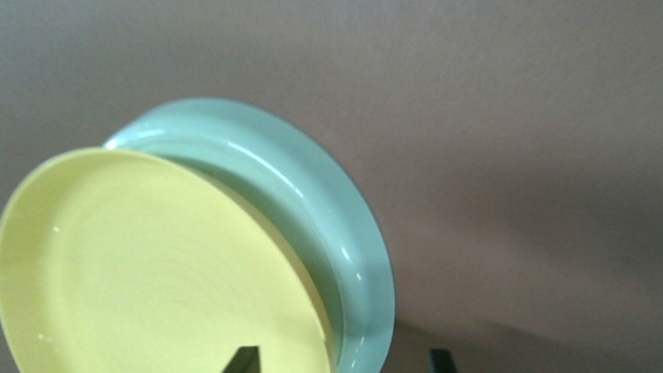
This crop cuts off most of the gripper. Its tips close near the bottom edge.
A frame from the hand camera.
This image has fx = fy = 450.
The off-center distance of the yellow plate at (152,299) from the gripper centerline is 4 in left.
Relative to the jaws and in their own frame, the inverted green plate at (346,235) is 0 in left, 2 in up and 1 in forward.
